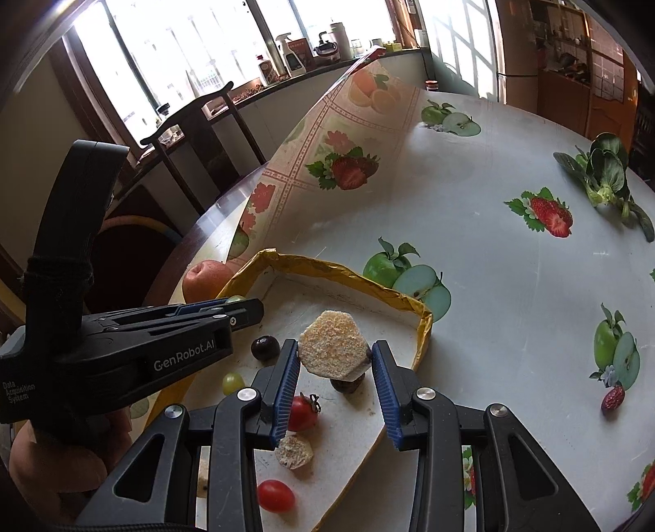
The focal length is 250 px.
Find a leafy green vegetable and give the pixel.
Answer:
(605,172)

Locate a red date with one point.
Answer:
(613, 399)

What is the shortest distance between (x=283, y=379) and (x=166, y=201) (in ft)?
4.010

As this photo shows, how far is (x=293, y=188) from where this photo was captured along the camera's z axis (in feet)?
1.036

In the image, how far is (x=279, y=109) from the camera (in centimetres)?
98.1

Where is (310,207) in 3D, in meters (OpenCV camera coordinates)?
(-0.030, -0.096, 0.313)

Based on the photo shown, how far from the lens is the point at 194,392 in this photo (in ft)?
0.740

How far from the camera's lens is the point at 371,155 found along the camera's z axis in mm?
306

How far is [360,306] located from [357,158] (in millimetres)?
203

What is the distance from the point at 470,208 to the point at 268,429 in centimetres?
26.5

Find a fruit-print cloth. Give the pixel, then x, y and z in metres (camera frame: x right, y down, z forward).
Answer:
(491, 254), at (0.151, -0.027, 0.209)

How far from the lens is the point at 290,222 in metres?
0.317

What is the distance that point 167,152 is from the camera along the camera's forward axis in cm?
80.2

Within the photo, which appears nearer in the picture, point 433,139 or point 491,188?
point 491,188

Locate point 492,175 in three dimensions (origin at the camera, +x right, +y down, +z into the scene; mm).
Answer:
(187, -126, 236)

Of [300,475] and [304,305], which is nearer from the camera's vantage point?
[300,475]

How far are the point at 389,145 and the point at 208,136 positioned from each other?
93.1cm

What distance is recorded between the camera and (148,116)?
2.460 ft

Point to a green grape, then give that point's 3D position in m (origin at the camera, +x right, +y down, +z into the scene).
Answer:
(231, 383), at (-0.096, 0.095, 0.210)

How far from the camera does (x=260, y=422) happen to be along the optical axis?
0.067m

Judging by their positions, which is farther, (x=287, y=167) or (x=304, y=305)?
(x=287, y=167)
